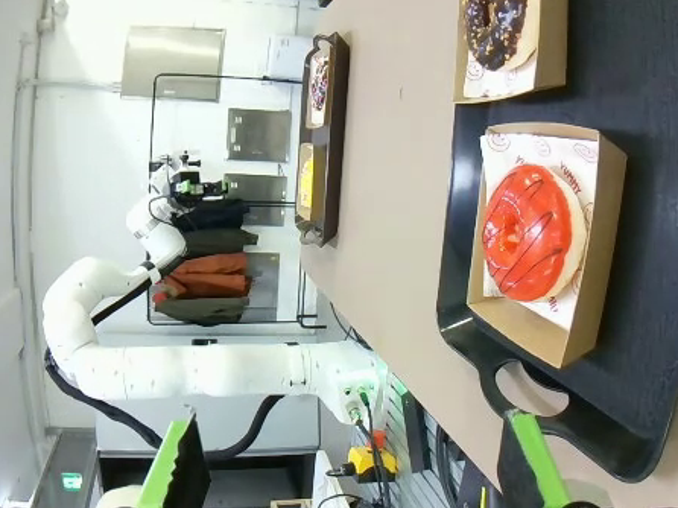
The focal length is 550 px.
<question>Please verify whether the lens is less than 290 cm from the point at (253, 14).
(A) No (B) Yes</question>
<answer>A</answer>
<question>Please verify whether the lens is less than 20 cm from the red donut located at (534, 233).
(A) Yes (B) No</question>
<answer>B</answer>
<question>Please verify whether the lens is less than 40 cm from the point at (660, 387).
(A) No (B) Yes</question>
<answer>B</answer>
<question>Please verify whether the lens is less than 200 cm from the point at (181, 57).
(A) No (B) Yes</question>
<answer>A</answer>
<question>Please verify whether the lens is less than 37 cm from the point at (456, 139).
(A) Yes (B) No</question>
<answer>B</answer>
